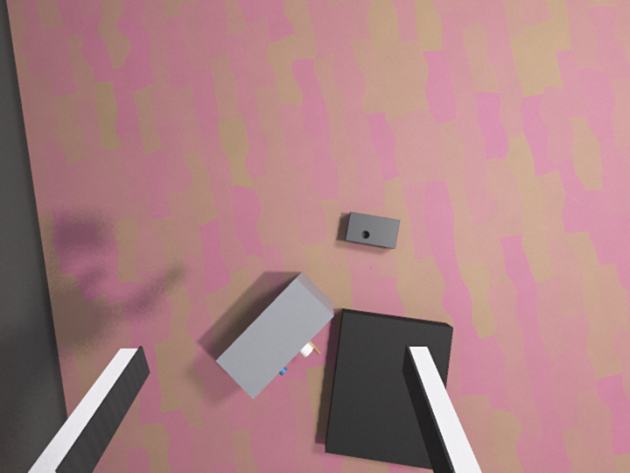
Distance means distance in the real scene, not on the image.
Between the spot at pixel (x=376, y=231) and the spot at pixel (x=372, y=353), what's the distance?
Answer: 15.5 cm
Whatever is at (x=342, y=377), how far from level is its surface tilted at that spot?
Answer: 0 deg
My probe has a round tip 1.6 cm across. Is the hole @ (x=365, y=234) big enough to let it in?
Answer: No
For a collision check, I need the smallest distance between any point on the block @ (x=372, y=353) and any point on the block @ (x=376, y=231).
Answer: 8.9 cm
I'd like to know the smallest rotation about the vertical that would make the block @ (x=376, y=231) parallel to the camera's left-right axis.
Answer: 10 deg
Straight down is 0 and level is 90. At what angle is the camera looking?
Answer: 3 deg
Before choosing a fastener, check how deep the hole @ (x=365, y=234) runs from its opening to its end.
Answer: 1.1 cm
